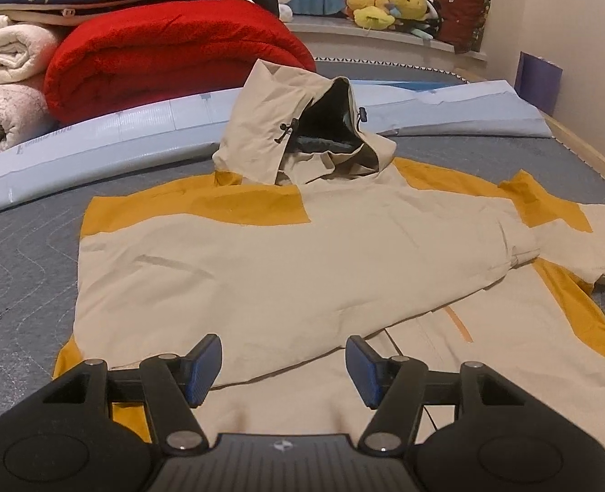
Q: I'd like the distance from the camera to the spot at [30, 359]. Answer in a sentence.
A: The depth at the spot at [30, 359] is 0.225 metres.
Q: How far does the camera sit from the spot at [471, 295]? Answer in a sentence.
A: The spot at [471, 295] sits 0.314 metres from the camera.
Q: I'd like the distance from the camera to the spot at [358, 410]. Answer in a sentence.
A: The depth at the spot at [358, 410] is 0.221 metres.
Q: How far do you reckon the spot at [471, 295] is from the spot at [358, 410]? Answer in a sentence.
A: The segment joining the spot at [471, 295] and the spot at [358, 410] has a length of 0.177 metres.
